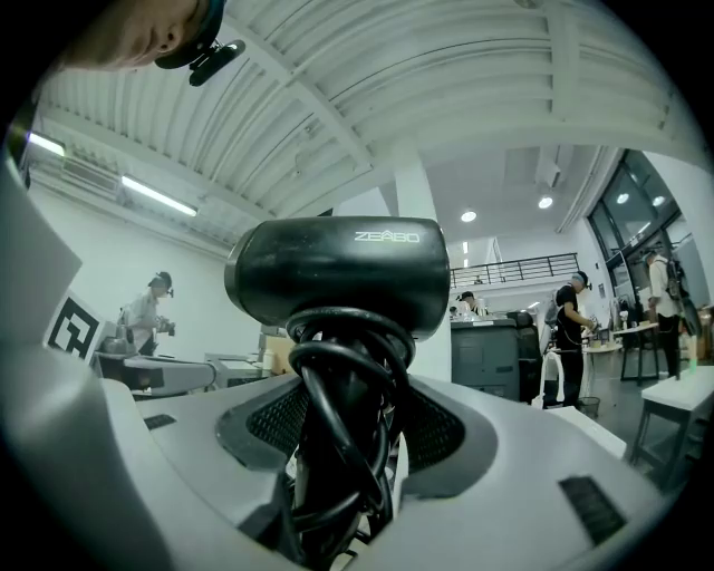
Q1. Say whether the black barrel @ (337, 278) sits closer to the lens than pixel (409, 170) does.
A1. yep

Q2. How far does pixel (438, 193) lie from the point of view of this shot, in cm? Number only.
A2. 405.0

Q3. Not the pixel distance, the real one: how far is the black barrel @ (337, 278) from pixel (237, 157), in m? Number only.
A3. 2.183

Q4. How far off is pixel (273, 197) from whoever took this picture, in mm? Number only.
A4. 1885

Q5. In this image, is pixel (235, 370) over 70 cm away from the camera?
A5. yep

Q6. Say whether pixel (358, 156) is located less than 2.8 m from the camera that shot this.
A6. yep

